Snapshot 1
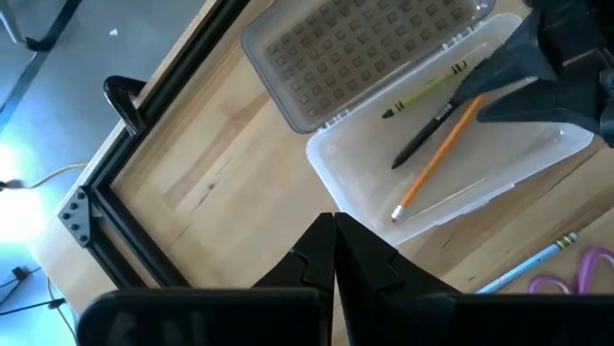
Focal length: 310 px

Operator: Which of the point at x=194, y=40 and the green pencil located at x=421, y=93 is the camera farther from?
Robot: the point at x=194, y=40
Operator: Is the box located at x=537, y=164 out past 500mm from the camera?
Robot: no
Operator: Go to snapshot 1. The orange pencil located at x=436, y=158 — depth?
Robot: 312mm
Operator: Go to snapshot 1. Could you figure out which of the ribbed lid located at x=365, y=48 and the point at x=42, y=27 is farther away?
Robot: the point at x=42, y=27
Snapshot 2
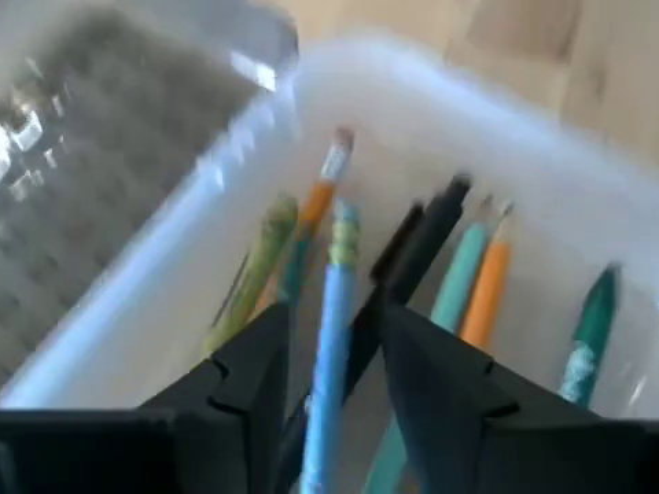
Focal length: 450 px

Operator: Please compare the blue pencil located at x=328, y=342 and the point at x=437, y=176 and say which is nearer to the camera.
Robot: the blue pencil located at x=328, y=342
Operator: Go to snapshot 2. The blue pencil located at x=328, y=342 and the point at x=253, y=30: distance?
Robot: 131mm
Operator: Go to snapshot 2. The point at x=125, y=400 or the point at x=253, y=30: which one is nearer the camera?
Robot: the point at x=125, y=400
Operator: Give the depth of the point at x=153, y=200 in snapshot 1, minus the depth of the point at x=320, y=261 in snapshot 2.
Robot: 275mm
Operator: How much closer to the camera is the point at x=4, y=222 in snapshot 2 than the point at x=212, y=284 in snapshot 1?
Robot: 247mm
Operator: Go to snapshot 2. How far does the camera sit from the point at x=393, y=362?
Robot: 101mm
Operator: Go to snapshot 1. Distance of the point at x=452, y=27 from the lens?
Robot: 301mm
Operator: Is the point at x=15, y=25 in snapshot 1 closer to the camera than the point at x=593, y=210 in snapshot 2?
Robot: no
